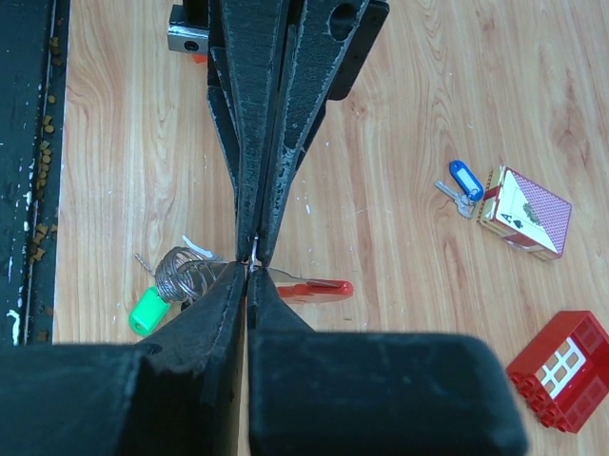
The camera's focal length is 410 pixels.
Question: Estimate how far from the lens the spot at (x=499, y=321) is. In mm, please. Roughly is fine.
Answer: About 424mm from the camera.

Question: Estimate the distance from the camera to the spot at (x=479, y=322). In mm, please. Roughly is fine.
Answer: The spot at (x=479, y=322) sits about 416mm away.

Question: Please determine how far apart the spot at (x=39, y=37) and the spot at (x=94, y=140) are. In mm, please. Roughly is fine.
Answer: 105mm or so.

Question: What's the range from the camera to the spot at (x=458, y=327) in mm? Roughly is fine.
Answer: The spot at (x=458, y=327) sits about 407mm away.

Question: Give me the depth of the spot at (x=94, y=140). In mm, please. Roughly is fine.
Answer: Maybe 327mm.

